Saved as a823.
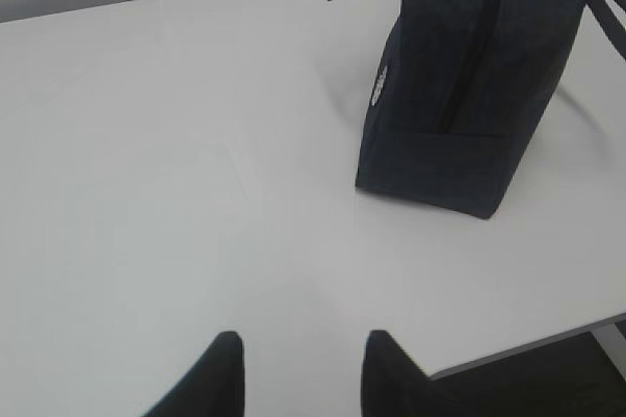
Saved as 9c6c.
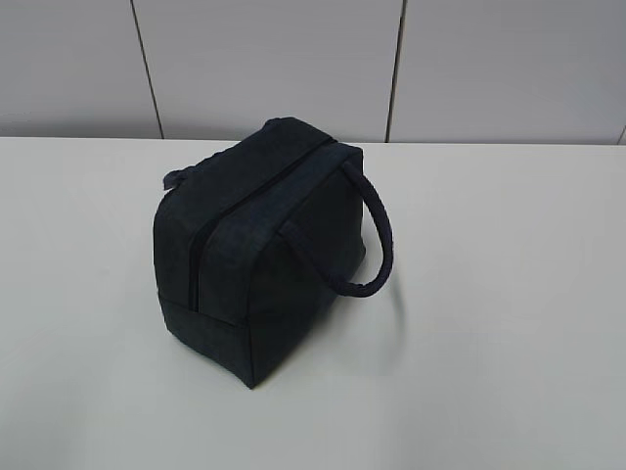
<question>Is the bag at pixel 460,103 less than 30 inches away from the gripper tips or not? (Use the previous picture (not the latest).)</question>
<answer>yes</answer>
